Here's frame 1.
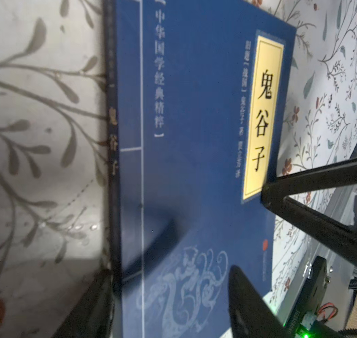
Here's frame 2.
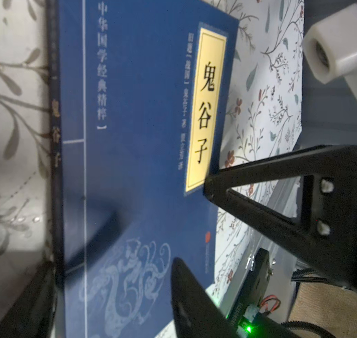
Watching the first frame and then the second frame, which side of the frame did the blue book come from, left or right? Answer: right
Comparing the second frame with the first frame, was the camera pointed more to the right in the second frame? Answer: yes
